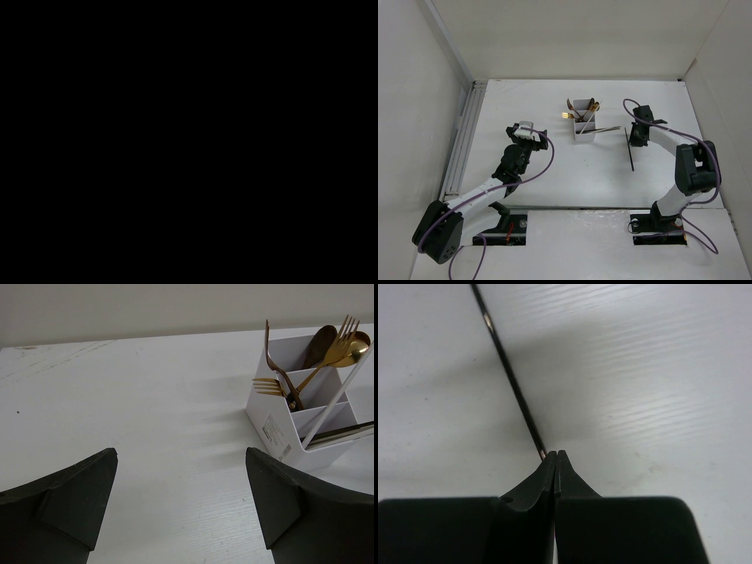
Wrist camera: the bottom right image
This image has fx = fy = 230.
Comparing the point at x=739, y=528 and the table at pixel x=611, y=429, the smaller distance from the camera belongs to the table at pixel x=611, y=429.
The point at x=482, y=320 is at a depth of 5 inches.
From the viewpoint of this photo, the point at x=739, y=513 is 8 inches away.
By my estimate, the point at x=597, y=316 is 5 inches from the camera.
